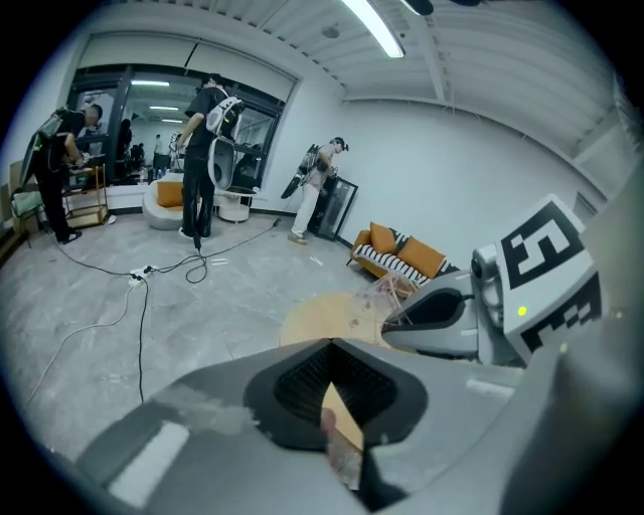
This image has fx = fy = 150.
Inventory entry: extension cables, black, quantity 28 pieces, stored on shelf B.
[request] Looking at this photo, what's the depth of the orange sofa at pixel (397, 252)?
[reply] About 183 cm
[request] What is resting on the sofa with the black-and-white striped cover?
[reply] Orange cushions
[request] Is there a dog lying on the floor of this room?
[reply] No, there isn't.
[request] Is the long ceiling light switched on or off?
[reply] The long ceiling light is switched on.
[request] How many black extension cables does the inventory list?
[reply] 28 pieces
[request] how far away is the table at pixel (322, 317) from the camera in this shot
[reply] About 50 cm
